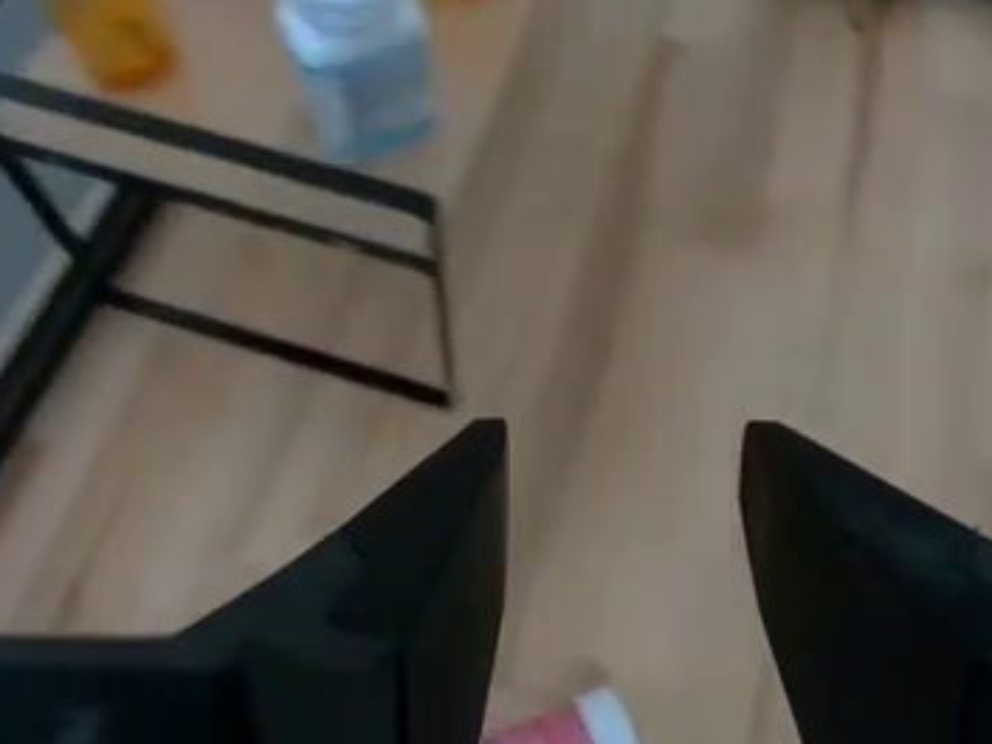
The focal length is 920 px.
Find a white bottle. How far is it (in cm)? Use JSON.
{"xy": [345, 12], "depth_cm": 30.8}
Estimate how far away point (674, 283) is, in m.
0.527
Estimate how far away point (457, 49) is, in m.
0.403
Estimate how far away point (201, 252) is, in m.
0.518
